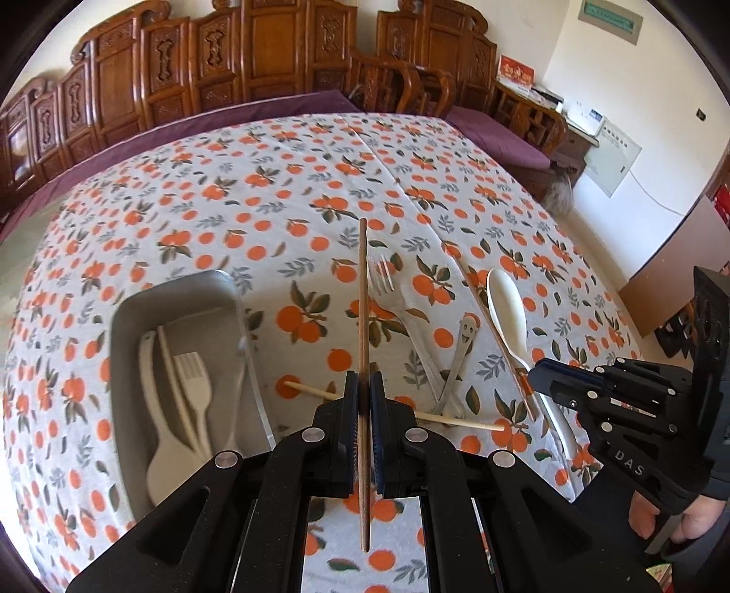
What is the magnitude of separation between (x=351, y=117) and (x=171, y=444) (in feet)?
2.210

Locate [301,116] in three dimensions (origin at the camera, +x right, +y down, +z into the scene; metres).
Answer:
(-0.143, -0.437, 0.511)

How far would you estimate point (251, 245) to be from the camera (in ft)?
0.955

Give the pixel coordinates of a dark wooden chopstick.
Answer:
(363, 292)

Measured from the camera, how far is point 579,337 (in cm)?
28.9

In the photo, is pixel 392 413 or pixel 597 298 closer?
pixel 392 413

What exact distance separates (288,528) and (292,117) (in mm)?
678

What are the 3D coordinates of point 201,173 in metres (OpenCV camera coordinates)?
(-0.266, -0.223, 0.361)

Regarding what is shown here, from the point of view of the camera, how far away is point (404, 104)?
2.082 feet

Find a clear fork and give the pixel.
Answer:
(388, 292)

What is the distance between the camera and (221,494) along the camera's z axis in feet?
0.168

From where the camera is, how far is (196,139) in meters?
0.431

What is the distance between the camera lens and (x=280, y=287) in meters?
0.267

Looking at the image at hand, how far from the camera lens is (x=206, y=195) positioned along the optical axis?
331 mm

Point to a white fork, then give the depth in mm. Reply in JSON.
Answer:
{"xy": [194, 379], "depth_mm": 192}

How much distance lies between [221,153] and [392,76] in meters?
0.614

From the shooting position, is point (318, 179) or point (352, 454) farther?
point (318, 179)

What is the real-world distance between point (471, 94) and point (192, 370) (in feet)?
5.449

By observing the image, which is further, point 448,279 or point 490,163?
point 490,163

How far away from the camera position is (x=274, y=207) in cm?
32.9

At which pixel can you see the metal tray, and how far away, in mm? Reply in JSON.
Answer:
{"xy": [137, 310], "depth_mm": 187}
